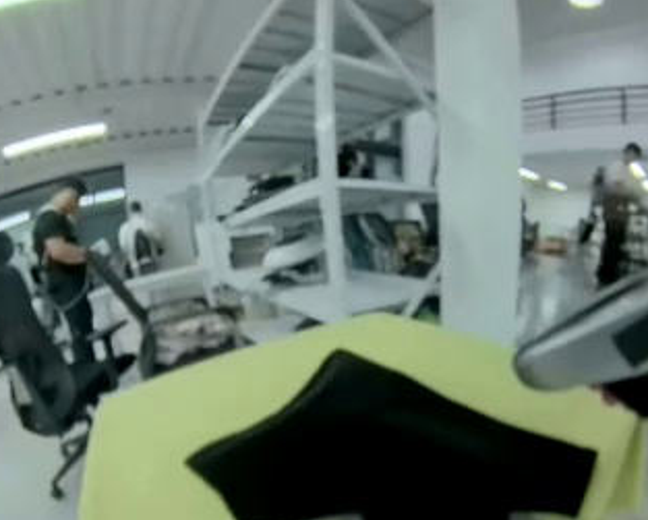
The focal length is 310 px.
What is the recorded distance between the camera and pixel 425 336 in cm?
55.6

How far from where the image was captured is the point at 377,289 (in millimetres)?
1426

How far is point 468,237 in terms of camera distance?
3.574ft

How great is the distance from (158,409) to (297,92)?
1.210 meters

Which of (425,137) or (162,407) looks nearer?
(162,407)

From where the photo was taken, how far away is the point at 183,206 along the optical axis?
554.2 cm

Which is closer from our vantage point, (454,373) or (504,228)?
(454,373)

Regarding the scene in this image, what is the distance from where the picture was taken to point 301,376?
47.5 centimetres

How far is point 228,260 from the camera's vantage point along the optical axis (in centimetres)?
565.7

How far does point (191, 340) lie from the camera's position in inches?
55.39

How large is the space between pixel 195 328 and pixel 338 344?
1.057 metres

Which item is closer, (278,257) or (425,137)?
(278,257)

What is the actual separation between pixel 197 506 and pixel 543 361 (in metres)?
0.317

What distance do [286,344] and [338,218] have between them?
0.495 metres

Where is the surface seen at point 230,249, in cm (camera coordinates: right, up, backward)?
(-156.4, 20.4, -567.3)

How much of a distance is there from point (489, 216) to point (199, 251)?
530.6 cm

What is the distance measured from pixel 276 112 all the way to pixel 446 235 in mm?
934

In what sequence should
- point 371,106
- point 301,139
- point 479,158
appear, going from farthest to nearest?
1. point 301,139
2. point 371,106
3. point 479,158

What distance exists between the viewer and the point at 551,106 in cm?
576.4

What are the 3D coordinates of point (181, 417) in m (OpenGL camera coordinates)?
(-0.211, -0.199, -0.409)

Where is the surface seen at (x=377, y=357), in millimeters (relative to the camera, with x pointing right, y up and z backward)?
(84, -158, -497)

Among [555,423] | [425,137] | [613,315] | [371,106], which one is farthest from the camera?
[425,137]

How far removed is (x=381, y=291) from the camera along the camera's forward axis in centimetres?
137.0
